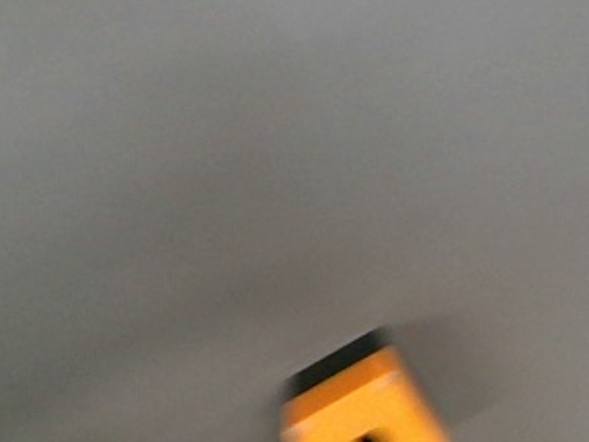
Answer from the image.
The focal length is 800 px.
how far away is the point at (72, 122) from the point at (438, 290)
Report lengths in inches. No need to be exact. 10 in
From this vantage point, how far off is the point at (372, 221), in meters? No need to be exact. 0.52 m
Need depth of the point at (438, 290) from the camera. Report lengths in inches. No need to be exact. 21 in
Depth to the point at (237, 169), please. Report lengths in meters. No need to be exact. 0.51 m
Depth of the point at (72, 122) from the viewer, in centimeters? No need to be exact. 50 cm
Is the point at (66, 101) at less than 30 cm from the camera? No
